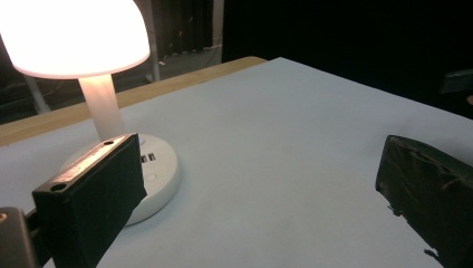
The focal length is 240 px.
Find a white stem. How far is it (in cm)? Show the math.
Pixel: (97, 85)
Opposite edges: (90, 110), (116, 101)
Span in the image = sqrt((116 - 90)**2 + (110 - 101)**2) = 28 px
True span ~ 2.2 cm
Distance = focal length * true span / span in the image = 240 * 2.2 / 28 = 18.9 cm
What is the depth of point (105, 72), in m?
0.16
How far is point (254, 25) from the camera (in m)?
1.20
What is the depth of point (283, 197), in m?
0.27
